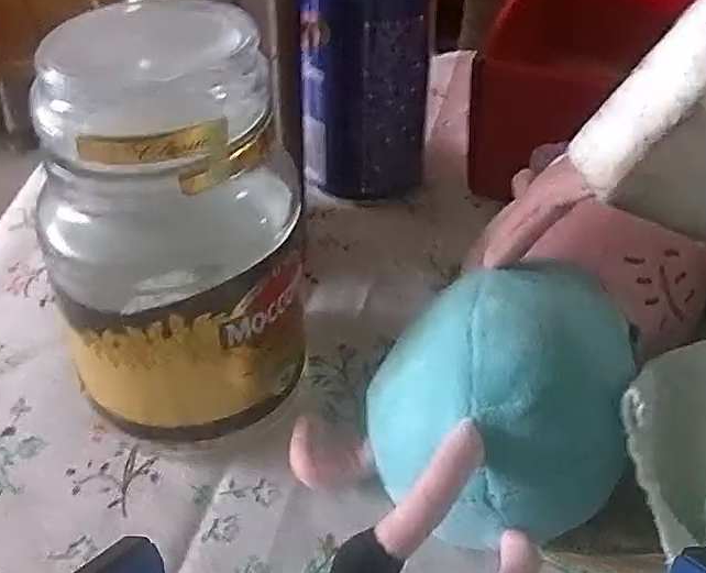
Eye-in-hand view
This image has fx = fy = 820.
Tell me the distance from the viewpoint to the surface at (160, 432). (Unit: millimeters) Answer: approx. 247 millimeters
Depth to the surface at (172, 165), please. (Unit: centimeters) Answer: approx. 19.6 centimeters
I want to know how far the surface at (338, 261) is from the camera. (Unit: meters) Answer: approx. 0.336 meters
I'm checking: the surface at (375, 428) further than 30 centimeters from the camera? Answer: no
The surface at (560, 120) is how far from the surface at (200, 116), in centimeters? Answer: approx. 18.7 centimeters
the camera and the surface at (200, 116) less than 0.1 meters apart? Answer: no
